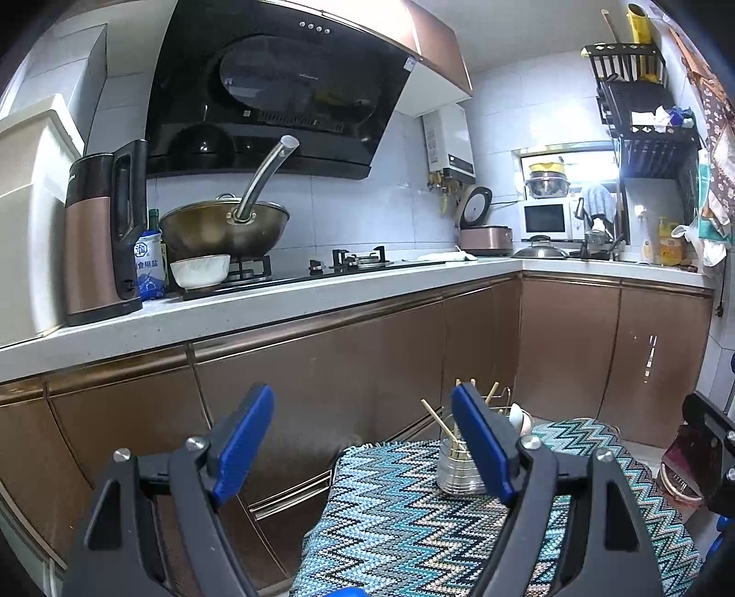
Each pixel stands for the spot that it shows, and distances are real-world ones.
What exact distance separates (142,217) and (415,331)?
0.570 m

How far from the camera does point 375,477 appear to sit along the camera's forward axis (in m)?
0.444

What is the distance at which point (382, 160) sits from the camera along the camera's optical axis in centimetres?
124.3

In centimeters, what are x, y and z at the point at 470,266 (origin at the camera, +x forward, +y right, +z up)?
(74.4, 29.8, 12.0)

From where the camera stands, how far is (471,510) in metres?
0.333

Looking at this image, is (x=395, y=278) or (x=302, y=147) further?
(x=302, y=147)

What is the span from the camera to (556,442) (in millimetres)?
429

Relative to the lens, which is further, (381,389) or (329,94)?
(329,94)

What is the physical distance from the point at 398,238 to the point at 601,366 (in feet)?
3.615

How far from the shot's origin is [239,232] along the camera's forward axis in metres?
0.515

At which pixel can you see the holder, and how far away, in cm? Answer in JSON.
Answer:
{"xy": [457, 464], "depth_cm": 35.7}

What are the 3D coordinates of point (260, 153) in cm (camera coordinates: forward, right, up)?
(80.5, -34.9, 52.7)

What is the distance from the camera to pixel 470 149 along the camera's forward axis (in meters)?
1.482

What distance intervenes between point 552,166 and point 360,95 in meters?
1.177

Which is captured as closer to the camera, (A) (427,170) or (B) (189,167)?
(B) (189,167)

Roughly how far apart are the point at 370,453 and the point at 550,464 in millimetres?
511

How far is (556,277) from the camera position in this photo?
923 mm

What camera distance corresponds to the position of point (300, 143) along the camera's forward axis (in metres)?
0.834
